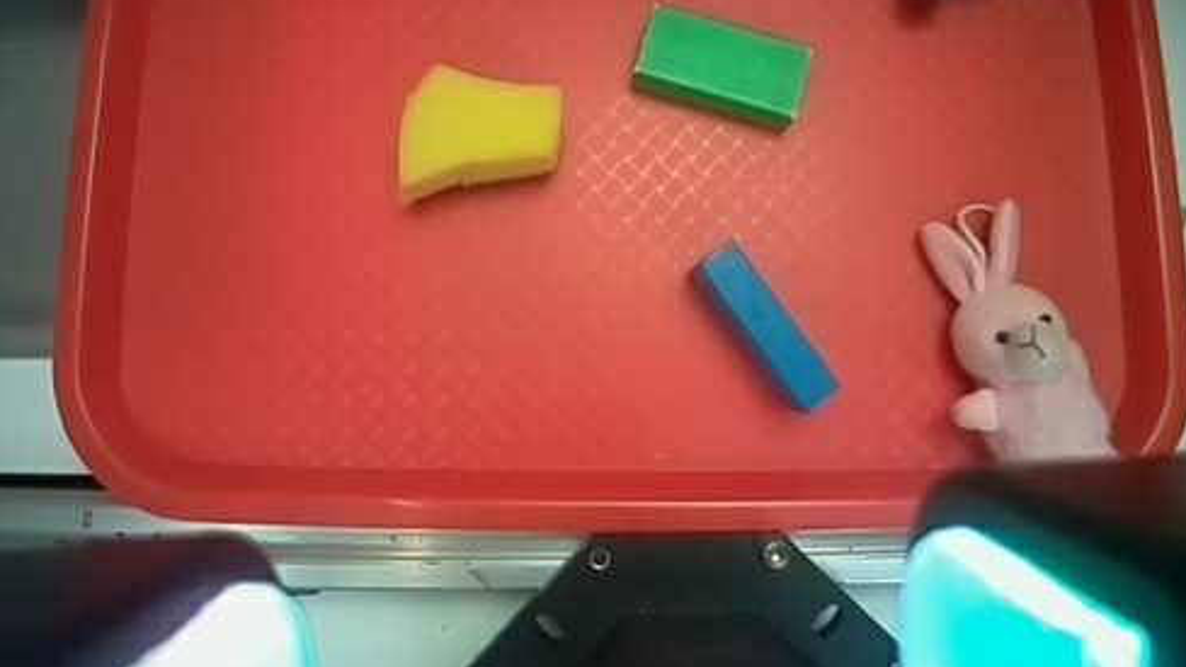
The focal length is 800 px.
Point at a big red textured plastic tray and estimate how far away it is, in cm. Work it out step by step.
Position in the image: (144, 156)
Edge pixels: (76, 137), (1167, 137)
Size in the image = 1167 - 76 = 1091 px
Actual size ~ 40.9 cm
Depth = focal length * actual size / size in the image = 800 * 40.9 / 1091 = 30.0 cm
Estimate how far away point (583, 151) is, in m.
0.304
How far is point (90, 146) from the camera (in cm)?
28.7
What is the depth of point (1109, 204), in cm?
30.5
